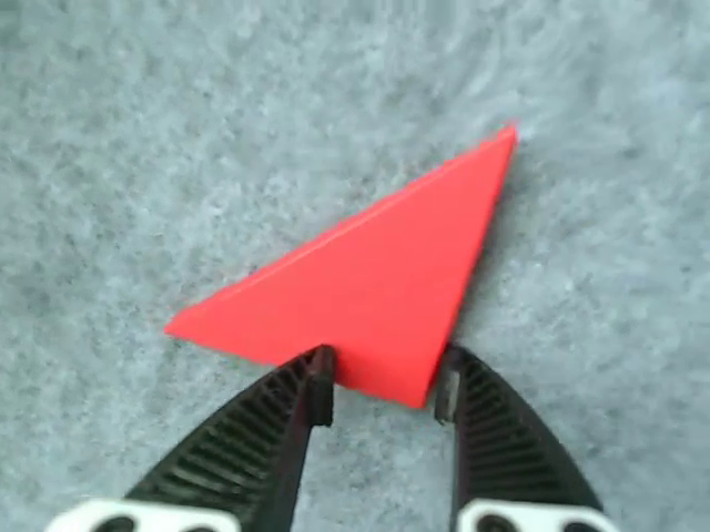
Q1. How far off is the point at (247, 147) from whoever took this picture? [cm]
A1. 11.9 cm, roughly.

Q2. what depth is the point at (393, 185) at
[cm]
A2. It's 11.6 cm away.

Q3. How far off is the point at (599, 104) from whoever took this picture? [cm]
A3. Depth: 10.6 cm.

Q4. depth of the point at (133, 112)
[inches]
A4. Roughly 4.8 in from the viewpoint.

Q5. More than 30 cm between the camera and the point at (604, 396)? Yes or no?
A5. No.

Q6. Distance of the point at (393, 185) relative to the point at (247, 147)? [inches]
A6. It's about 1.4 in.

